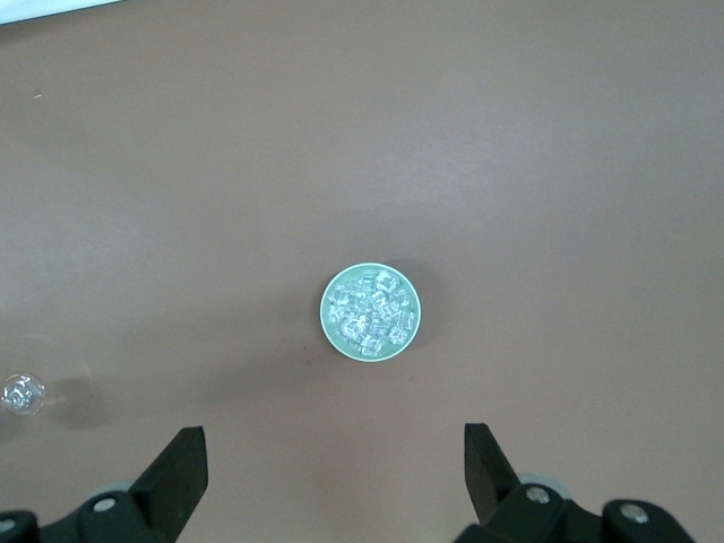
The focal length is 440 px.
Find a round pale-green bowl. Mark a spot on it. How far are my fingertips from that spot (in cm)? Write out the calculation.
Where the fingertips would meet: at (335, 432), depth ≈ 16.4 cm
Round pale-green bowl: at (329, 321), depth ≈ 60.0 cm
Ahead = object depth − fingertip depth = 60.0 − 16.4 = 43.6 cm
Right of the fingertips ≈ -3.7 cm
Down from the fingertips ≈ 0.7 cm
Total distance = √(ahead² + right² + down²) = √(43.6² + (-3.7)² + 0.7²) = 43.8 cm
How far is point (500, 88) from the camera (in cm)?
60.0
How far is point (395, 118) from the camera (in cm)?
61.0
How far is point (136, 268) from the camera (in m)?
0.650
